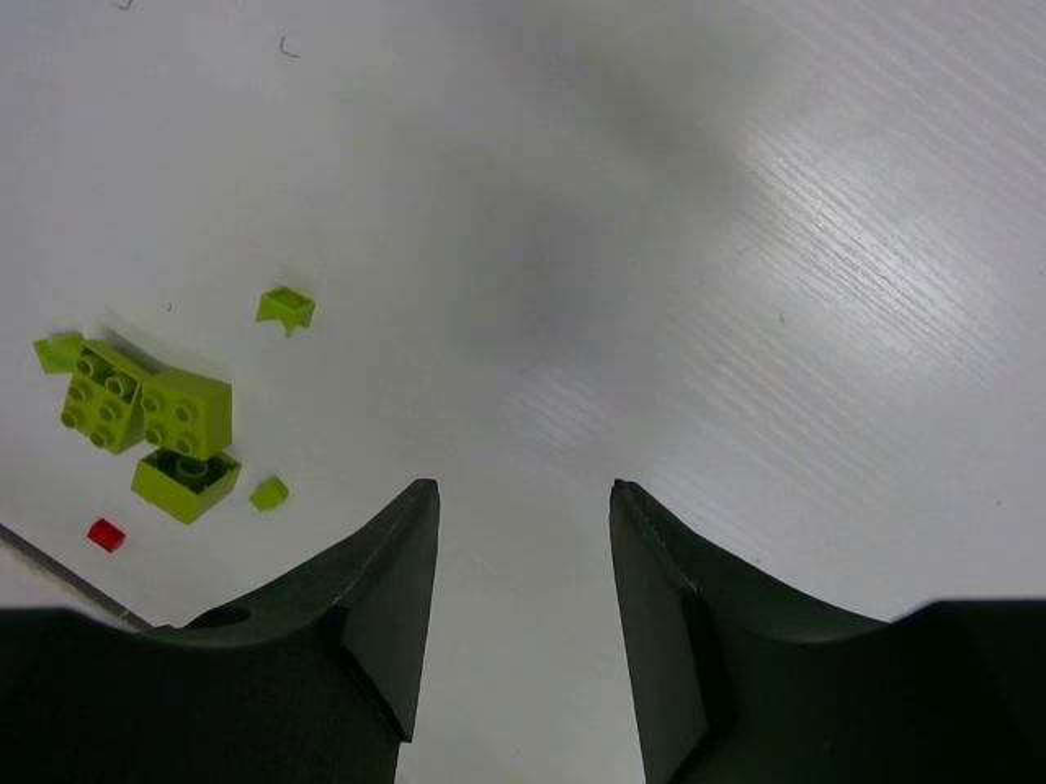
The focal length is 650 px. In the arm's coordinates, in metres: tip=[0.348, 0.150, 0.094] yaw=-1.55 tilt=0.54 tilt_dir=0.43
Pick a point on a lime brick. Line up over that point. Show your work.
Lime brick: pixel (175, 482)
Spot straight below the gripper: (591, 354)
Offset right in the picture ~ -0.178 m
Offset up in the picture ~ -0.062 m
Picture right, in the arm's axes = (cos(yaw), sin(yaw)) = (cos(-1.55), sin(-1.55)) = (0.021, -1.000)
Picture up, in the arm's axes = (-sin(yaw), cos(yaw)) = (1.000, 0.021)
Move = offset right * picture right + offset up * picture up = -0.178 * (0.021, -1.000) + (-0.062) * (1.000, 0.021) = (-0.066, 0.177) m
Goal = tip + move = (0.348, 0.150) + (-0.066, 0.177) = (0.282, 0.327) m
Length of the move = sqrt((-0.066)**2 + 0.177**2) = 0.189 m
Already lined up (within 0.02 m)? 0.189 >= 0.02, so no
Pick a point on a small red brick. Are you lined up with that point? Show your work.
Small red brick: pixel (103, 531)
Spot straight below the gripper: (591, 354)
Offset right in the picture ~ -0.256 m
Offset up in the picture ~ -0.113 m
Picture right, in the arm's axes = (cos(yaw), sin(yaw)) = (cos(-1.55), sin(-1.55)) = (0.021, -1.000)
Picture up, in the arm's axes = (-sin(yaw), cos(yaw)) = (1.000, 0.021)
Move = offset right * picture right + offset up * picture up = -0.256 * (0.021, -1.000) + (-0.113) * (1.000, 0.021) = (-0.118, 0.254) m
Goal = tip + move = (0.348, 0.150) + (-0.118, 0.254) = (0.230, 0.404) m
Length of the move = sqrt((-0.118)**2 + 0.254**2) = 0.280 m
Lined up (within 0.02 m)? 0.280 >= 0.02, so no
